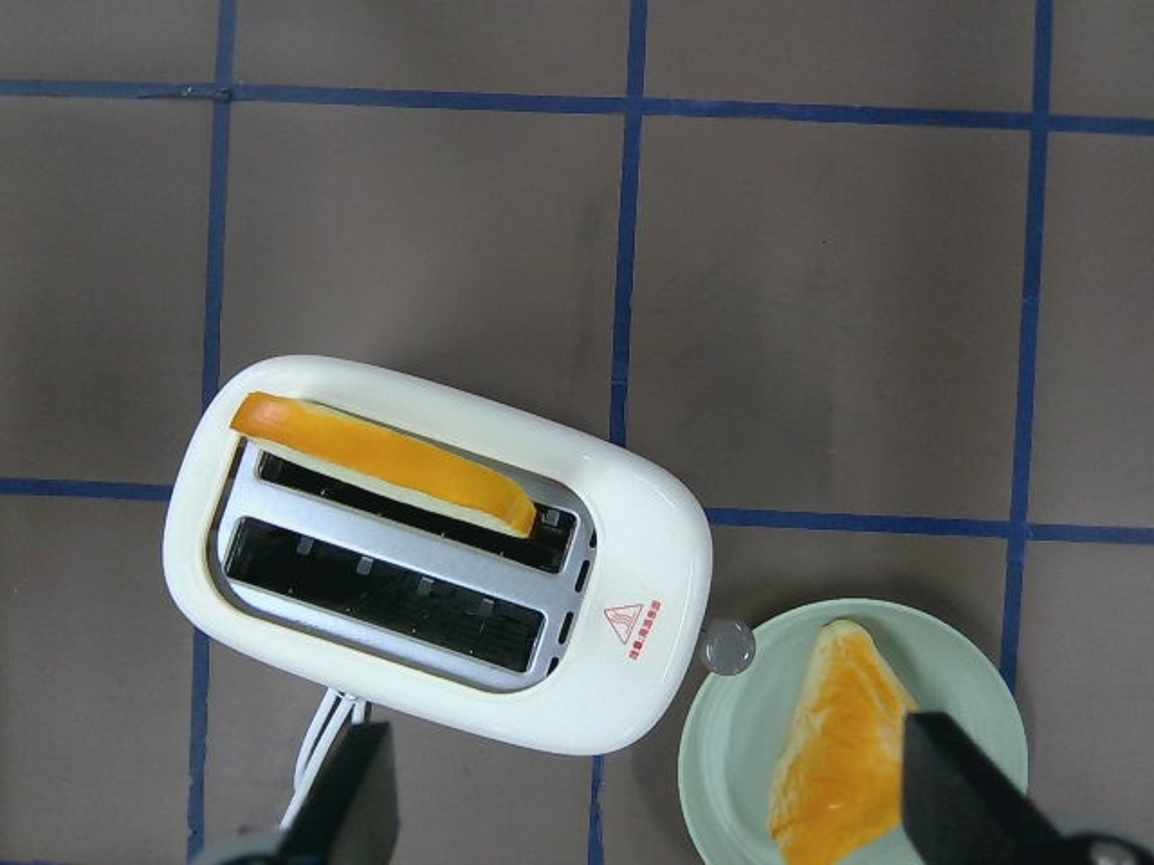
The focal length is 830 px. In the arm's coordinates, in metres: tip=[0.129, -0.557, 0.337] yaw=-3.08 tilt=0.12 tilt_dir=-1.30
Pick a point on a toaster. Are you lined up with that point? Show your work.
Toaster: pixel (550, 640)
Going straight down, the gripper lands at: (624, 589)
Error right in the picture ≈ -0.030 m
Error up in the picture ≈ -0.021 m
Picture right, in the arm's axes = (cos(yaw), sin(yaw)) = (cos(-3.08), sin(-3.08)) = (-0.998, -0.062)
Picture up, in the arm's axes = (-sin(yaw), cos(yaw)) = (0.062, -0.998)
Move = error right × picture right + error up × picture up = -0.030 × (-0.998, -0.062) + (-0.021) × (0.062, -0.998) = (0.029, 0.023) m
New position = tip + move = (0.129, -0.557) + (0.029, 0.023) = (0.158, -0.534) m
Distance to move = √(0.029² + 0.023²) = 0.037 m
Lined up (within 0.02 m)? 0.037 ≥ 0.02, so no
